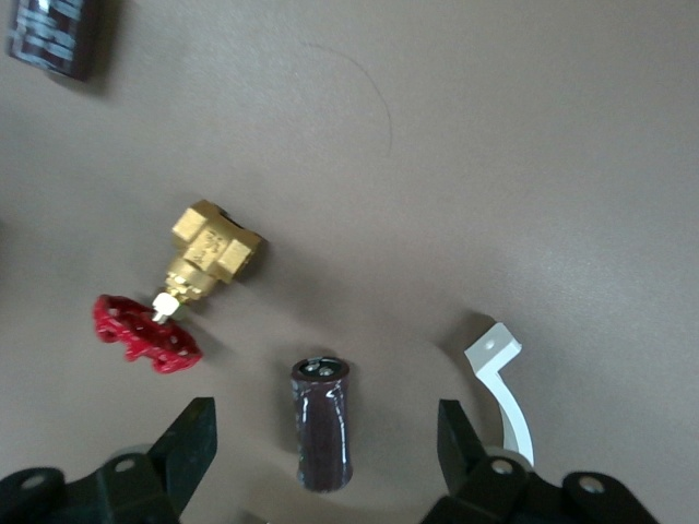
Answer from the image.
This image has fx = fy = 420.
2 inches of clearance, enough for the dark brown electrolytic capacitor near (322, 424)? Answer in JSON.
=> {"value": true}
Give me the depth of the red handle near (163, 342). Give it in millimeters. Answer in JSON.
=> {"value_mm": 186}
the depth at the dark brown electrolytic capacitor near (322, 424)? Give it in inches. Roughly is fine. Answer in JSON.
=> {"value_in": 8}
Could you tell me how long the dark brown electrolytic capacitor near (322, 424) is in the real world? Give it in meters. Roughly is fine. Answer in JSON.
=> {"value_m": 0.07}
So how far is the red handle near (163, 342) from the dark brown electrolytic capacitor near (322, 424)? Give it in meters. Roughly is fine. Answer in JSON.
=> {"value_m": 0.08}
